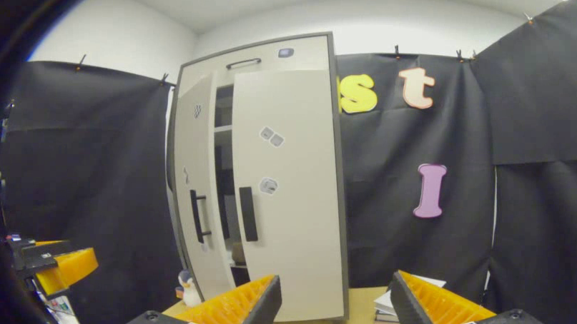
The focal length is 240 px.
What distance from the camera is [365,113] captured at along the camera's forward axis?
113.0 cm

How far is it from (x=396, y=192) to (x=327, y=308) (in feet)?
2.45

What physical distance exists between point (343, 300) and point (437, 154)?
920mm

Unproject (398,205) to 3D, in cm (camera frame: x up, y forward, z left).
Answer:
(-24.2, 101.6, -54.3)

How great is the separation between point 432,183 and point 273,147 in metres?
0.88

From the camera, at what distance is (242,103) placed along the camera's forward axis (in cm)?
54.9

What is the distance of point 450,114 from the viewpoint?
98.6 cm

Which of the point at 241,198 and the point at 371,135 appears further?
the point at 371,135

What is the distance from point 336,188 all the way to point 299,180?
9.5cm

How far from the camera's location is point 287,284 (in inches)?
20.37

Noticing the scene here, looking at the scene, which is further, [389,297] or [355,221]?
[355,221]

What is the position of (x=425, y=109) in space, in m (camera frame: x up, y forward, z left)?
(0.349, 1.046, -0.719)

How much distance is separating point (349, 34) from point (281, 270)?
1.65m

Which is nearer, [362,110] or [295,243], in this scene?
[295,243]

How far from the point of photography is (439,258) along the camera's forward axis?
2.916 feet

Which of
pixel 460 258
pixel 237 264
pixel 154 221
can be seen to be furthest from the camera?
pixel 154 221

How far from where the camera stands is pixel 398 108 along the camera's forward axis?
3.570 ft

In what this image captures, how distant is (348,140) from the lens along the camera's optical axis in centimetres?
113.2

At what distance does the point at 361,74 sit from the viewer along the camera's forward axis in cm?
118.1

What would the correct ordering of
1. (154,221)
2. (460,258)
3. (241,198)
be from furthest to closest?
(154,221)
(460,258)
(241,198)

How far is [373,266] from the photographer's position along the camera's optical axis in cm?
99.9

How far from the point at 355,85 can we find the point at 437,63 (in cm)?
57.3

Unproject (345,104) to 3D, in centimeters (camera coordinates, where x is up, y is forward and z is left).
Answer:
(35.2, 115.1, -29.0)
